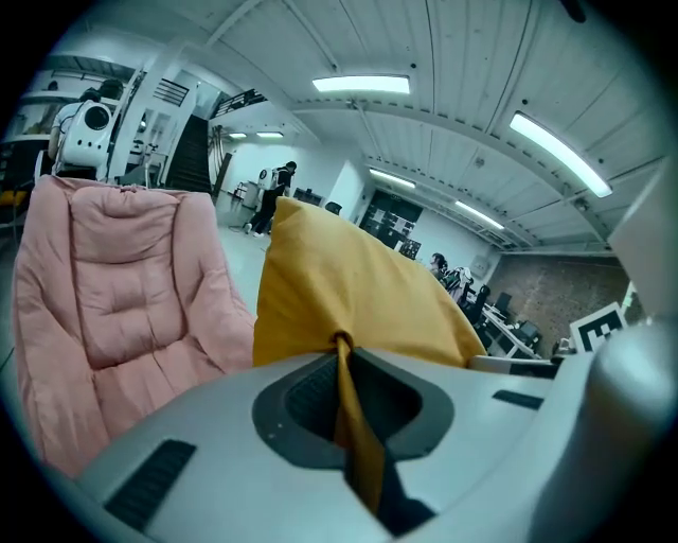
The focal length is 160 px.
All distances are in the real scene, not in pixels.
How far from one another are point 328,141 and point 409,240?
10.450 feet

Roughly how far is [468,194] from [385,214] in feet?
7.797

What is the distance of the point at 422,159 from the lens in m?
2.654

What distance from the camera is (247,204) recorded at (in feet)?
12.105

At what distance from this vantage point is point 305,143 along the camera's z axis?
3414 millimetres

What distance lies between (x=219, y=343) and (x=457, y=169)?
3.789 metres

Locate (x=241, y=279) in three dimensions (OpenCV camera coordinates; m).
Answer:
(-1.127, 0.094, 1.583)

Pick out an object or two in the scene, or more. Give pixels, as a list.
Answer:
- seat [116,308]
- yellow fabric [354,424]

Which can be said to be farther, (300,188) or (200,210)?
(300,188)

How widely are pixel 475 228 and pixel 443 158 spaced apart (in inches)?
99.85

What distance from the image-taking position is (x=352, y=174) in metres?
3.633

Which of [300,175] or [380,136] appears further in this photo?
[300,175]

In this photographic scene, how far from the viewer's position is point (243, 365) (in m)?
0.326

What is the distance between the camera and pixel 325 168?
11.000 ft

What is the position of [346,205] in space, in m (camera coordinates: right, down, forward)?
(0.096, -1.783, 4.146)

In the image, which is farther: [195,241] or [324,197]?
[324,197]

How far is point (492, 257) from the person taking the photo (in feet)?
11.850

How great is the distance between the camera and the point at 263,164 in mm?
3825
